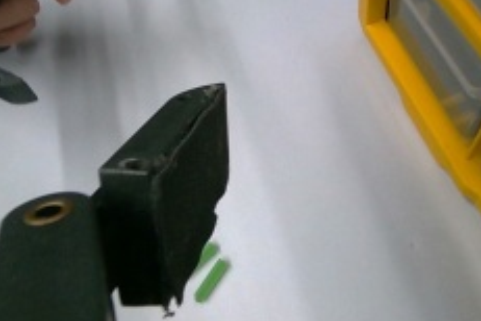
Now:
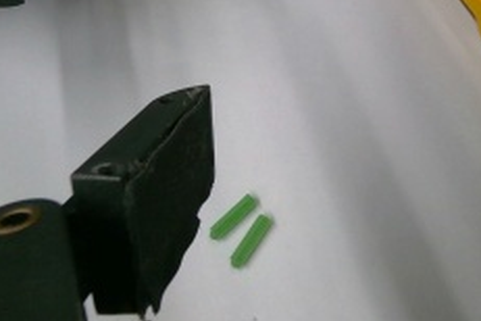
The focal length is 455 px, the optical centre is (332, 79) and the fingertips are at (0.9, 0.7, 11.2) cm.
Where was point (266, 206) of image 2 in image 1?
[224, 252]
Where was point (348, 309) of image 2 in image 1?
out of view
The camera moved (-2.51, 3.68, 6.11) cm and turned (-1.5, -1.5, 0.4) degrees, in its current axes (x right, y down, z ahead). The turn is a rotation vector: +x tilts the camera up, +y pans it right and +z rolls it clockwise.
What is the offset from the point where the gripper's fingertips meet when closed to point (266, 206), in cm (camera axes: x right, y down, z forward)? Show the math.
In image 1: (224, 252)
Lens distortion: small
Without the rotation = (224, 252) rotated by (1.5, 1.5, -0.4) degrees = (239, 238)
Parallax in y = 238 - 206 = 32 px
Pixels from centre = 238 - 79 = 159 px
Depth = (focal length * move down - pixels from centre * move ahead) / parallax = (455 * 3.68 - 159 * 6.11) / 32 = (1674.4 - 971.49) / 32 = 702.91 / 32 = 22.0 cm
Right of the camera = (x - centre x) * depth / focal length = (266 - 332) * 22.0 / 455 = -3.2 cm
Down from the camera = (y - centre y) * depth / focal length = (206 - 79) * 22.0 / 455 = 6.1 cm
From the fingertips = (right, down, depth) - fingertips = (-3.2, 6.1, 22.0) - (0.9, 0.7, 11.2) = (-4.1, 5.4, 10.8) cm
Between the fingers? no
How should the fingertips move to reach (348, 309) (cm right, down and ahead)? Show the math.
In image 1: out of view, so can't triangulate
Depth by eye ≈ 19.2 cm
Right of the camera = (x - centre x) * depth / focal length = (348 - 332) * 19.2 / 455 = 0.7 cm
Down from the camera = (y - centre y) * depth / focal length = (309 - 79) * 19.2 / 455 = 9.7 cm
From the fingertips = (right, down, depth) - fingertips = (0.7, 9.7, 19.2) - (0.9, 0.7, 11.2) = (-0.2, 9.0, 8.0) cm
Between the fingers? no
